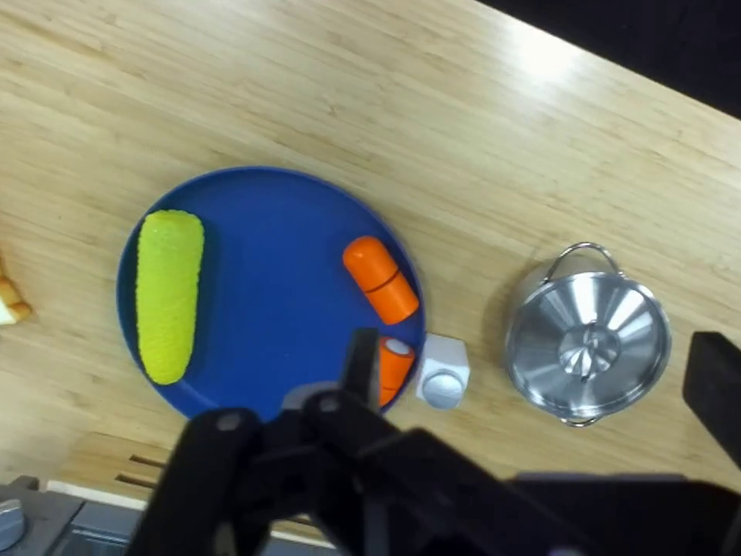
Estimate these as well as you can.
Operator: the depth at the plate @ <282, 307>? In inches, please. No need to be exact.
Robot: 19 in
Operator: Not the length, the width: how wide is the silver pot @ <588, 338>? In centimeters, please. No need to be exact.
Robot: 13 cm
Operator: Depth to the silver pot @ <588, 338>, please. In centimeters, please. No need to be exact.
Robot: 41 cm
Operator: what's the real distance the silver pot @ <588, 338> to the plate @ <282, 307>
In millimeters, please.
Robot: 247 mm
